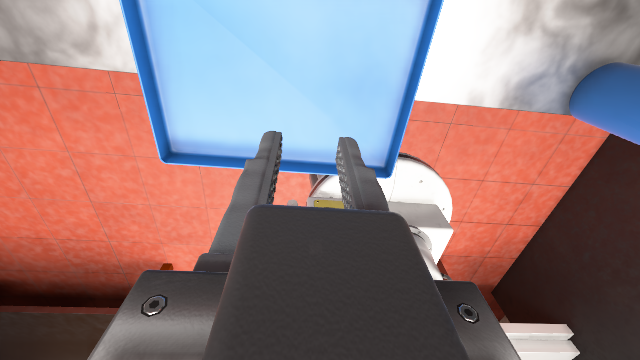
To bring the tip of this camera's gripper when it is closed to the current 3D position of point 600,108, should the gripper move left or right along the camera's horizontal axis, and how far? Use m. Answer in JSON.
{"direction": "right", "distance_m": 0.387}

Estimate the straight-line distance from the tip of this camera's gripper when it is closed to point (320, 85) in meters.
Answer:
0.239

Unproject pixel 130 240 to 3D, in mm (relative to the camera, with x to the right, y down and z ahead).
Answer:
(-1250, 399, 1747)

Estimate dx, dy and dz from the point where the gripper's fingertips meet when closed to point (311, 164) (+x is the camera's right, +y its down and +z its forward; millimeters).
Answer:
(-8, -5, 274)

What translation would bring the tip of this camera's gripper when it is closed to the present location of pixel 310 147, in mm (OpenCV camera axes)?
(-9, -32, 263)

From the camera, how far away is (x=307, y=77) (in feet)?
1.218

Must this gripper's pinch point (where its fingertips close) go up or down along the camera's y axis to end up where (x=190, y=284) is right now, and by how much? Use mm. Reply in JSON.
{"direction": "down", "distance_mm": 44}

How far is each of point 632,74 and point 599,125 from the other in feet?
0.223

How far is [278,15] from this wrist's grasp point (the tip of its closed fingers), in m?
0.249

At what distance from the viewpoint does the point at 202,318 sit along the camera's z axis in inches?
2.07

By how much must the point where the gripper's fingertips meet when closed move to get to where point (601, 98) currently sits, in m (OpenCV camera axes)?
(0.387, -0.089, 0.190)

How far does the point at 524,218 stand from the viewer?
177.9 cm

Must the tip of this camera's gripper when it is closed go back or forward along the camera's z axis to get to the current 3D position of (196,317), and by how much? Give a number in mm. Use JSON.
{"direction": "back", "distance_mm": 115}

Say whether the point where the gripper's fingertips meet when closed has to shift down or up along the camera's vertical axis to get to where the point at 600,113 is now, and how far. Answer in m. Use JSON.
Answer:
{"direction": "up", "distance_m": 0.069}

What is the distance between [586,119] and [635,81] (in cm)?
6.8

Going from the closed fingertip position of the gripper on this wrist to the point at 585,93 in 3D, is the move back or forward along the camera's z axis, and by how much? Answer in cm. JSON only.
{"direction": "forward", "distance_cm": 21.1}

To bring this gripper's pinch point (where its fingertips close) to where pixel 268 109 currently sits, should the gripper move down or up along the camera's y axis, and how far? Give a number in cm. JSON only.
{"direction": "up", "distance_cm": 8.4}

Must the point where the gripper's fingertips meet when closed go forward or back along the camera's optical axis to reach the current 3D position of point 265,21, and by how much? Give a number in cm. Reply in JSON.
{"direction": "forward", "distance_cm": 16.5}

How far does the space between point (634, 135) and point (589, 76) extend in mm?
106

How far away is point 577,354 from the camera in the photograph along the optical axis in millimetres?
1535
